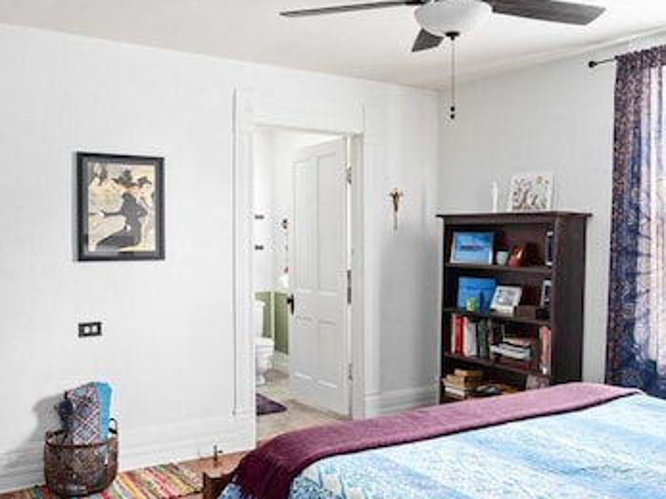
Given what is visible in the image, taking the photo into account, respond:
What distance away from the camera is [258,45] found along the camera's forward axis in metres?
4.17

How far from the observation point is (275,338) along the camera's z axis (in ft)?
23.8

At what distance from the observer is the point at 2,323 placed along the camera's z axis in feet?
12.7

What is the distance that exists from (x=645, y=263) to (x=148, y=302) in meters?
2.85

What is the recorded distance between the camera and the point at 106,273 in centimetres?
417

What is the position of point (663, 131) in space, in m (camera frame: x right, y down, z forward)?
(1.77, -0.64, 3.80)

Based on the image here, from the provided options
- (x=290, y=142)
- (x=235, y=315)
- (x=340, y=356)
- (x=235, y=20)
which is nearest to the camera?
(x=235, y=20)

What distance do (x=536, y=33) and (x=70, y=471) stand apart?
3.41 meters

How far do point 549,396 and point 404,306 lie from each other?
7.62 feet

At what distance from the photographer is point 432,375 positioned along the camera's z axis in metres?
5.56

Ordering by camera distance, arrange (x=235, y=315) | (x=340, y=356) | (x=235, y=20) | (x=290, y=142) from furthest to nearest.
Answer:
1. (x=290, y=142)
2. (x=340, y=356)
3. (x=235, y=315)
4. (x=235, y=20)

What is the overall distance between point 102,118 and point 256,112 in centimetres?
100

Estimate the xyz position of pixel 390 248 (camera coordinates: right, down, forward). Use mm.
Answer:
(429, -11, 5316)

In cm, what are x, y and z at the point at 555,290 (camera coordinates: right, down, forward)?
(129, 24, 415)

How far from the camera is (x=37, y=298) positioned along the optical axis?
13.0 feet

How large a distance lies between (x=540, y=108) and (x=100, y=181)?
2.78 metres

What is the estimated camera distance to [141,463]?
169 inches

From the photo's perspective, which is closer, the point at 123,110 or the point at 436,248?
the point at 123,110

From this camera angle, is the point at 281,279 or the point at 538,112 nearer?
the point at 538,112

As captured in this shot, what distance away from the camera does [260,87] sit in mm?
4667

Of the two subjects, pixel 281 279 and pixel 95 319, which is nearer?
pixel 95 319

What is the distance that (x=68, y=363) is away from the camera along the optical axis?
4073mm

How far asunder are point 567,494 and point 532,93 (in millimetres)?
3224
